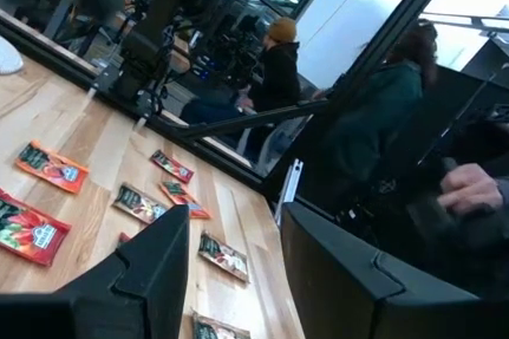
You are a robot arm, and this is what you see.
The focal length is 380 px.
Is the gripper currently to the right of the red sachet at (5, 221), so that it must move left?
A: No
B: Yes
Answer: B
What is the projected distance from the fingertips to the red sachet at (5, 221) along the approach direction?
A: 3.0 centimetres
B: 5.6 centimetres
C: 19.0 centimetres
D: 10.3 centimetres
Answer: C
